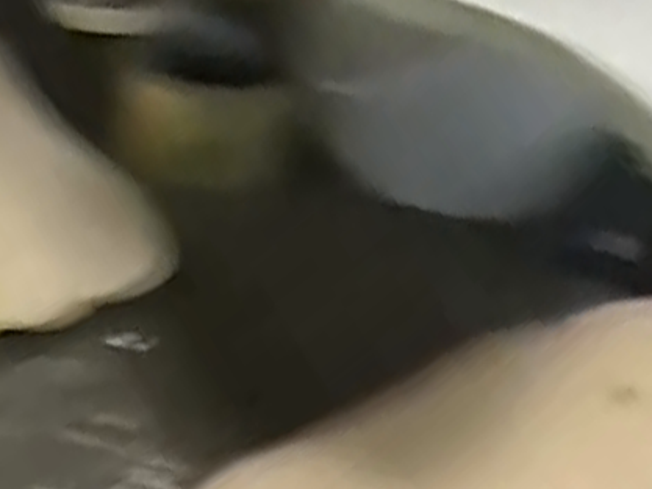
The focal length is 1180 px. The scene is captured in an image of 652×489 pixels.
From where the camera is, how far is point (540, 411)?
0.518m

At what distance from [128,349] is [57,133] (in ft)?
0.491

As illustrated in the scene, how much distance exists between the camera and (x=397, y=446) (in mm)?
497

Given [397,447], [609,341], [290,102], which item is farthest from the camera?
[290,102]

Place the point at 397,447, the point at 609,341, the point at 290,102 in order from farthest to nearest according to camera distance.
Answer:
1. the point at 290,102
2. the point at 609,341
3. the point at 397,447

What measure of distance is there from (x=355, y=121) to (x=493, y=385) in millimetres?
181

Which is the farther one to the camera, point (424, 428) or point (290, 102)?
point (290, 102)

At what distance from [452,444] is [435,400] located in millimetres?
21

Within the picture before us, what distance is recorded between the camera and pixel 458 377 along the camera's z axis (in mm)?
524

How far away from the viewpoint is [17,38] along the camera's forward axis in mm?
593

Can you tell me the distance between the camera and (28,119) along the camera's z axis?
62.5 cm

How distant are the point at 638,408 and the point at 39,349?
26.9cm

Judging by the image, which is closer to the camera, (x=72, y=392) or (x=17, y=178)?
(x=72, y=392)

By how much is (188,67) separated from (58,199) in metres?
0.103

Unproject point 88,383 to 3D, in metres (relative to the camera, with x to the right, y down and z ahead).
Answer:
(-0.109, 0.064, 0.536)

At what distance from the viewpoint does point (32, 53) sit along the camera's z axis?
1.976 feet

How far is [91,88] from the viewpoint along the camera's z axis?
634mm

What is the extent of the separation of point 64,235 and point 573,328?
280 millimetres

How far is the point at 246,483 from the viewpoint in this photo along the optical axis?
1.530 feet

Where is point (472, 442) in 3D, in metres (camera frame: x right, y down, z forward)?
(0.060, 0.082, 0.504)

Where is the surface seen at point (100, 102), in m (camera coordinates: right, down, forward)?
(-0.124, -0.079, 0.641)

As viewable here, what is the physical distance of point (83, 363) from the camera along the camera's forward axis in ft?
1.781

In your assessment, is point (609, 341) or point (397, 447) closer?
point (397, 447)
